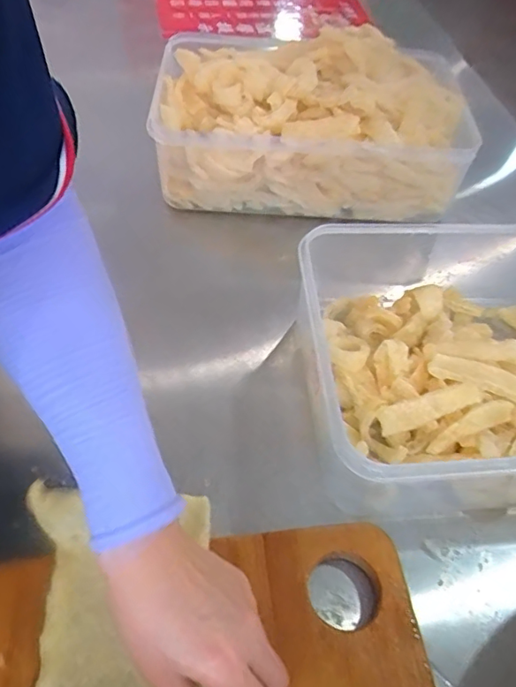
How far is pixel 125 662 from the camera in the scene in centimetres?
33.3

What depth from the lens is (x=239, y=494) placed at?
0.425 meters

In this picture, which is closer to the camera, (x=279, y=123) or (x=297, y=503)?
(x=297, y=503)

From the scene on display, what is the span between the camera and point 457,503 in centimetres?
42.8

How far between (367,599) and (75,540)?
0.210 metres

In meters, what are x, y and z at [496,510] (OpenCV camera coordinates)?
(0.192, 0.135, 0.435)

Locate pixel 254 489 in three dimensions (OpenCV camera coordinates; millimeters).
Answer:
(-2, 116, 429)

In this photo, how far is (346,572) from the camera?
1.298ft

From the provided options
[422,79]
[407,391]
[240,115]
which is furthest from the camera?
[422,79]

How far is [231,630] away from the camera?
0.287 metres

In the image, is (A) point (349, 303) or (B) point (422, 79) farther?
(B) point (422, 79)

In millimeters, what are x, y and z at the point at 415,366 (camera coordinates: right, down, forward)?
(137, 20, 469)

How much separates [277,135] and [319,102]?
63mm

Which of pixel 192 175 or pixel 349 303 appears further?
pixel 192 175

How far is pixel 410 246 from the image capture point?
1.726ft

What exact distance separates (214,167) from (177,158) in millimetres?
43

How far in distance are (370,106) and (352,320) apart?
23.9cm

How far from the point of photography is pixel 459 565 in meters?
0.407

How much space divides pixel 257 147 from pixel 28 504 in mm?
413

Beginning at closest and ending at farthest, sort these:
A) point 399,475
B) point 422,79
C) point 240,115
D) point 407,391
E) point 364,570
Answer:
point 399,475 < point 364,570 < point 407,391 < point 240,115 < point 422,79

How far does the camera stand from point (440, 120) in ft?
2.009

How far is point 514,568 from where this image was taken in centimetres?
41.0

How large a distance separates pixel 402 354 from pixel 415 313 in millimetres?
65
